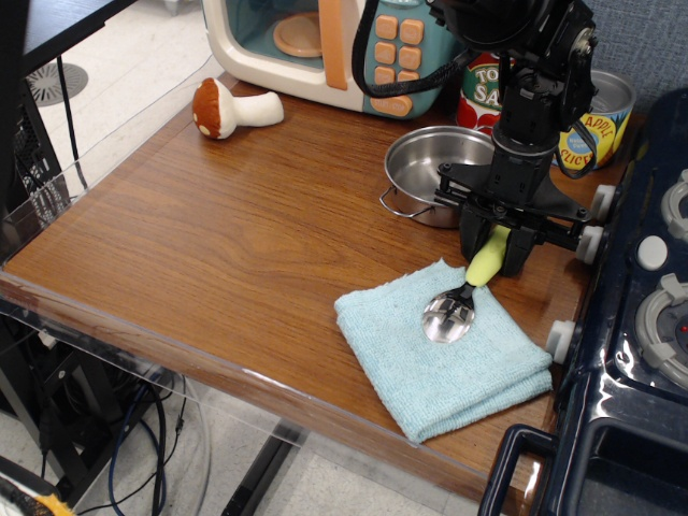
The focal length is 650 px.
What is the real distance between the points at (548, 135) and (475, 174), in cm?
6.5
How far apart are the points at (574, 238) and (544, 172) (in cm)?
4.7
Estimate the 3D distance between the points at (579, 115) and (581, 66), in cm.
4.6
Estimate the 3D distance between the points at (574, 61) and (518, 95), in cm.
4.1
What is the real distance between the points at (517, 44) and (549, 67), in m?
0.050
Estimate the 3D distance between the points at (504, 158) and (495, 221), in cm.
5.8
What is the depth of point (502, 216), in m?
0.440
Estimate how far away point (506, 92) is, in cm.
37.6
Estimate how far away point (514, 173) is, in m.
0.405
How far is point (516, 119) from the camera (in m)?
0.381
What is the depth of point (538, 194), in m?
0.426
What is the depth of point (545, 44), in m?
0.321
